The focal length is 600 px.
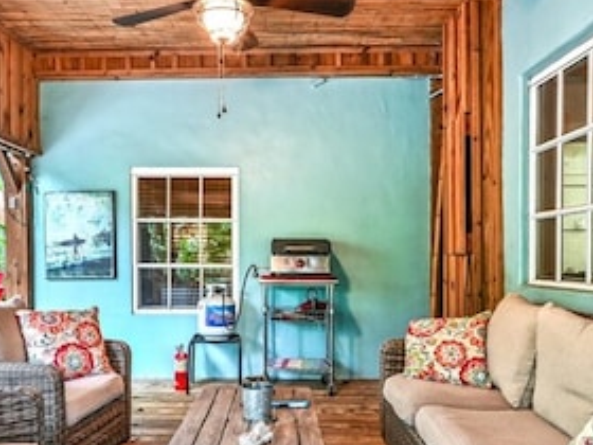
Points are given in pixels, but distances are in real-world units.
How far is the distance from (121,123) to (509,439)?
439 cm

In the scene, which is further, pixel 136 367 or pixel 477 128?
pixel 136 367

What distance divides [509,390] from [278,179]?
3134mm

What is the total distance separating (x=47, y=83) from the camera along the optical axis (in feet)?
18.1

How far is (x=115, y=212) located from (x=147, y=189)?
0.37 metres

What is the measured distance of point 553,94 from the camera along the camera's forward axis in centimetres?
390

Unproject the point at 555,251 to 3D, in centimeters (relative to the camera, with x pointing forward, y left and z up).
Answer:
(373, -155, -19)

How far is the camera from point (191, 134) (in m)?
5.57

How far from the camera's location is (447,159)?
4.64 metres

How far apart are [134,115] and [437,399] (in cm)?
387

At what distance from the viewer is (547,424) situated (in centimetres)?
259

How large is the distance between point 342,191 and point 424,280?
1.11 m

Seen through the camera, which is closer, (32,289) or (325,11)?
(325,11)

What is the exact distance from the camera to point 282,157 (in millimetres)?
5587

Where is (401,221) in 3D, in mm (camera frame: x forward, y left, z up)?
(5594, -937, -12)

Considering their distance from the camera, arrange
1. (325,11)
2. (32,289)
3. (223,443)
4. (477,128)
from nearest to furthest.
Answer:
(223,443)
(325,11)
(477,128)
(32,289)

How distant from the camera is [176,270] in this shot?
556 cm

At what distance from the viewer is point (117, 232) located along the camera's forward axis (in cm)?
550

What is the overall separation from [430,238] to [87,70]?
345 centimetres

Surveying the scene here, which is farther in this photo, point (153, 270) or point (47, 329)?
point (153, 270)

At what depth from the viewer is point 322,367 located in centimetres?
536

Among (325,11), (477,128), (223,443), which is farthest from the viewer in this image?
(477,128)

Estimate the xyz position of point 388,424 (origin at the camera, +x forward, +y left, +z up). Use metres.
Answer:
(3.49, -0.53, -1.20)
